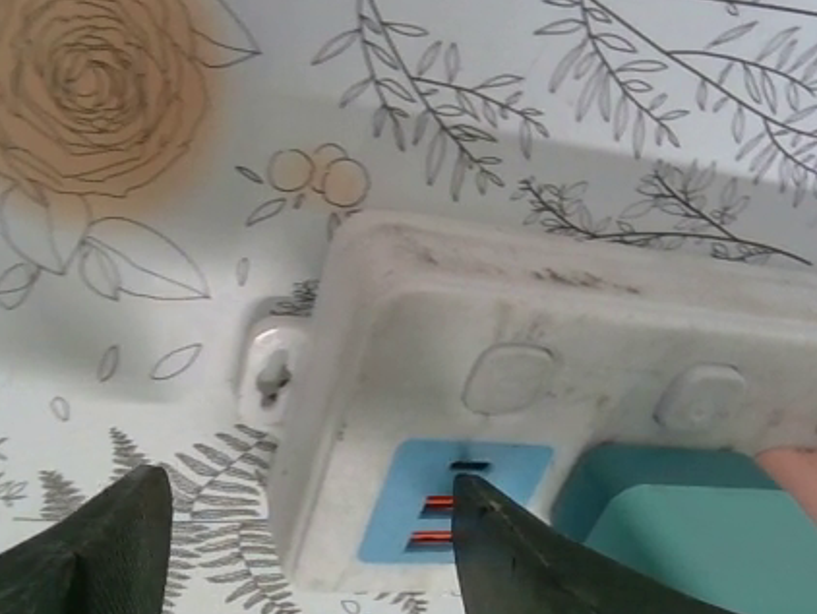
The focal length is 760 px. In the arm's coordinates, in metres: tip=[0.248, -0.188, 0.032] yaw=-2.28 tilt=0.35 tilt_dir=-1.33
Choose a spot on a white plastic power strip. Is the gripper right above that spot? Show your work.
White plastic power strip: at (453, 330)
Where the gripper would land: (308, 484)
Error right in the image ~ 0.024 m
Error up in the image ~ 0.036 m
Image right, in the arm's axes = (cos(yaw), sin(yaw)) = (cos(-2.28), sin(-2.28)) = (-0.651, -0.759)
Image up, in the arm's axes = (-sin(yaw), cos(yaw)) = (0.759, -0.651)
Move = error right * image right + error up * image up = 0.024 * (-0.651, -0.759) + 0.036 * (0.759, -0.651) = (0.012, -0.042) m
Target = tip + move = (0.248, -0.188) + (0.012, -0.042) = (0.260, -0.230) m
Length of the move = sqrt(0.012**2 + (-0.042)**2) = 0.044 m
Lined up (within 0.02 m)? 0.044 >= 0.02, so no
